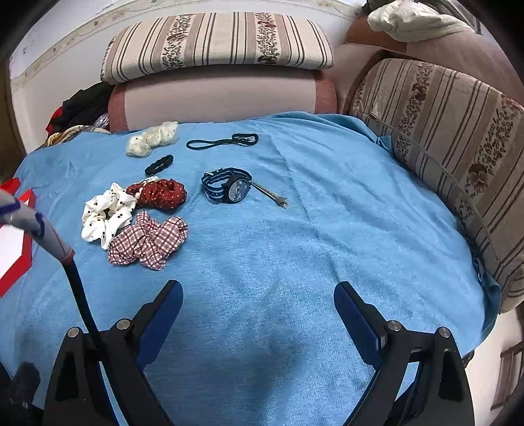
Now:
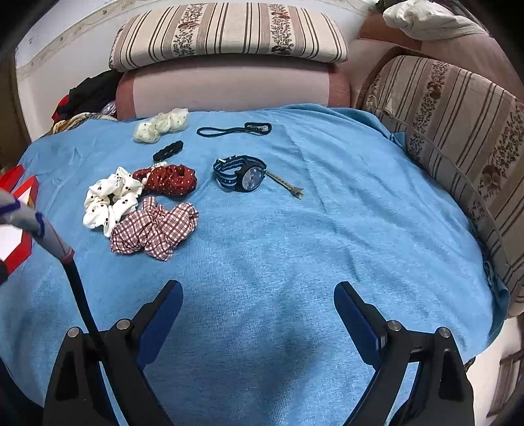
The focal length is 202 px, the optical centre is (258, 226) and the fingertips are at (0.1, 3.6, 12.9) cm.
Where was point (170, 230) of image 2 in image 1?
[161, 242]
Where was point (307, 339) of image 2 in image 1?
[290, 340]
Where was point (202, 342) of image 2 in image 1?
[195, 344]
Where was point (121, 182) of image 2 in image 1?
[115, 198]
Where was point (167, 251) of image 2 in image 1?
[160, 262]
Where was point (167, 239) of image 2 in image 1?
[159, 251]
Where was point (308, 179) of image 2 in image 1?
[292, 188]
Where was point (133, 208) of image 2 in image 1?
[127, 222]
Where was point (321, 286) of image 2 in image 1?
[303, 290]
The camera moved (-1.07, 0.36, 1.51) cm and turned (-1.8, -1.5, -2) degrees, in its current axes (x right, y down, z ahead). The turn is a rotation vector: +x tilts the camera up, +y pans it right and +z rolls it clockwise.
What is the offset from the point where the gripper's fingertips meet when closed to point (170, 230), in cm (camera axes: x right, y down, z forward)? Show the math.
In image 1: (161, 242)
Lens distortion: small
Without the rotation = (161, 242) rotated by (1.8, 1.5, 2) degrees = (167, 232)
Disparity in x = 167 - 170 = -3 px, too small to triangulate
Depth ≈ 17.1 cm
Right of the camera ≈ -8.1 cm
Down from the camera ≈ 0.4 cm
Offset = (right, down, depth) - fingertips = (-8.1, 0.4, 17.1) - (0.1, 3.6, 12.9) = (-8.2, -3.2, 4.2) cm
Would closing now pinch that exact spot? no
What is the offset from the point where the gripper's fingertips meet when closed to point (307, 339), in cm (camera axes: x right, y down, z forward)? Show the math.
In image 1: (290, 340)
Lens distortion: too large to triangulate
Depth ≈ 14.4 cm
Right of the camera ≈ 4.0 cm
Down from the camera ≈ 9.3 cm
Offset = (right, down, depth) - fingertips = (4.0, 9.3, 14.4) - (0.1, 3.6, 12.9) = (3.9, 5.7, 1.5) cm
Would closing now pinch that exact spot? no
